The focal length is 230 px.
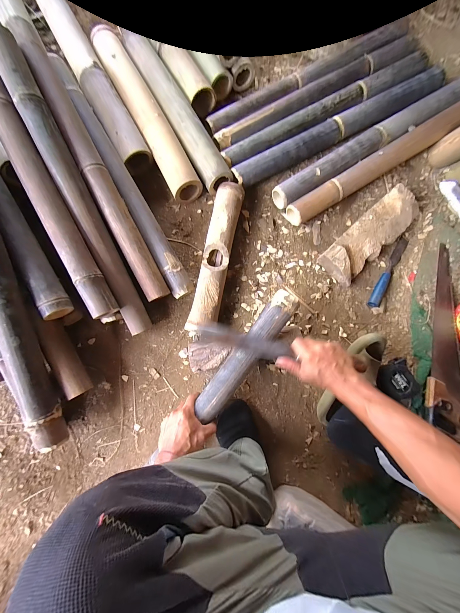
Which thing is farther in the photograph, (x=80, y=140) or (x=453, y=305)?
(x=453, y=305)

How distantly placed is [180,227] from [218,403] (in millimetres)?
466

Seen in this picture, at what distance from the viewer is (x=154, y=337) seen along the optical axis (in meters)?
0.594

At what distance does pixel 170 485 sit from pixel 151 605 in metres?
0.097

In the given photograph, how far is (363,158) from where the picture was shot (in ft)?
2.036

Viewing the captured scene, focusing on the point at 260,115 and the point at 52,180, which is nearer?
the point at 52,180

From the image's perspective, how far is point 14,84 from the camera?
0.460 m

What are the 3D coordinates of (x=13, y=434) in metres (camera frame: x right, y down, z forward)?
(-0.524, 0.309, 0.552)

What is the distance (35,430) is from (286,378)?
54.5 centimetres

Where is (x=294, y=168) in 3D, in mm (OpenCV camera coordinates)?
(191, -405, 670)

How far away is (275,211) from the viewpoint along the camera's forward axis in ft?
2.135

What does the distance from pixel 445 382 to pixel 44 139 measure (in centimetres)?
107.1

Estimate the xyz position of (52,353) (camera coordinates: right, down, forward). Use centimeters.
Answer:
(-37.9, 10.2, 48.9)

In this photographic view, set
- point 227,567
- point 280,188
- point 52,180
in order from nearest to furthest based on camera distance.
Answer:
1. point 227,567
2. point 52,180
3. point 280,188

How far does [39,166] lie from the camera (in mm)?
481

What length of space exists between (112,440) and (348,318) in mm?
672

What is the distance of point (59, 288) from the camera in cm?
49.8

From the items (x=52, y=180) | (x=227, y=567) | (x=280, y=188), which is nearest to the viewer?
(x=227, y=567)

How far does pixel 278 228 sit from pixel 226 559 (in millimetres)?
648

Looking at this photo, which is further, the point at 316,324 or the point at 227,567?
the point at 316,324

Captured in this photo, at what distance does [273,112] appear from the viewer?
2.038 ft

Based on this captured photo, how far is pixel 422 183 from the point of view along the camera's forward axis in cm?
66.1

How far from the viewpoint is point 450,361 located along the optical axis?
1.913 feet
